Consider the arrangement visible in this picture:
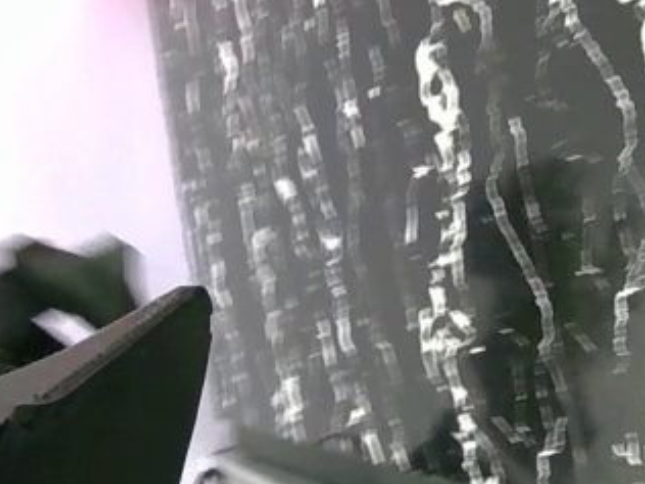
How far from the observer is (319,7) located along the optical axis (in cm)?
45.2

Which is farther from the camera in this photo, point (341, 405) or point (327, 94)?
point (341, 405)

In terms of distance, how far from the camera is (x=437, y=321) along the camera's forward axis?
37.5 centimetres

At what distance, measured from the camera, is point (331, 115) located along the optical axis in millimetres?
458

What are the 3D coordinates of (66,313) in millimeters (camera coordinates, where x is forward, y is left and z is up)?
(463, 137, -38)

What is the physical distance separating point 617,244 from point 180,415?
16.6 centimetres

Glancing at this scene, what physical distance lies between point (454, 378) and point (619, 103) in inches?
6.72

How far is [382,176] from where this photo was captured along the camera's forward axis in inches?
16.00

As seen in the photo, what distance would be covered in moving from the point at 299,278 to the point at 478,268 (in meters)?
0.23

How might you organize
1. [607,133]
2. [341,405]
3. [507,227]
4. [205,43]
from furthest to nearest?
[205,43] → [341,405] → [507,227] → [607,133]

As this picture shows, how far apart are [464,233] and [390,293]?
8.7cm

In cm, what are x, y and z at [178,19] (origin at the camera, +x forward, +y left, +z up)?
(75.6, 13.1, 20.6)

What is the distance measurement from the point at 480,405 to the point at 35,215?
616mm

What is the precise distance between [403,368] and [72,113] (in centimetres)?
57.7

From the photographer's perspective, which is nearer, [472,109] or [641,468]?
[641,468]

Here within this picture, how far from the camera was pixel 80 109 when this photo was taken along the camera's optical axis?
2.865 ft

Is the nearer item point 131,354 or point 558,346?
point 131,354

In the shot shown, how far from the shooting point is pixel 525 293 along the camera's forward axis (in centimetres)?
30.6

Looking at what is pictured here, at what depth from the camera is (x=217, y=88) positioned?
67.0cm

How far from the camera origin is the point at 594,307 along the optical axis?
0.880 ft

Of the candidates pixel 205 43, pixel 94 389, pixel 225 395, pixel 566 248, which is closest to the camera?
pixel 94 389

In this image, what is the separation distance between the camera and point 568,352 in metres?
0.29

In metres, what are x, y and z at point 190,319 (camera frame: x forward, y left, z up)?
(0.146, 0.022, -0.013)
